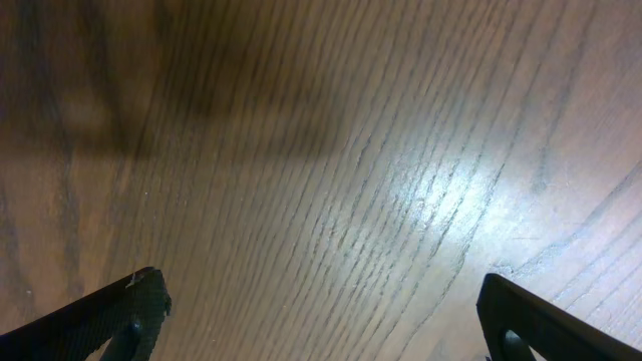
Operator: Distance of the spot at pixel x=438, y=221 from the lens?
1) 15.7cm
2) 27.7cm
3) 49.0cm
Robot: 1
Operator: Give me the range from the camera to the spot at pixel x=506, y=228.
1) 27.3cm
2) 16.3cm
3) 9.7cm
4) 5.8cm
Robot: 2
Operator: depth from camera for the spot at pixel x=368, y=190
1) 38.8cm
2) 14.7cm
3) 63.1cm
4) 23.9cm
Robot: 2
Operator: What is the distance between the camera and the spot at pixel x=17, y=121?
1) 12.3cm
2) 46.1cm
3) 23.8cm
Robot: 1
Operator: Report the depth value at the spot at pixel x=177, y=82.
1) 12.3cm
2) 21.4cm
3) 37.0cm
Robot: 1
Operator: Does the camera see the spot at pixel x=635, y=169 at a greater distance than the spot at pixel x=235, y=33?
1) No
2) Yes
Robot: 2
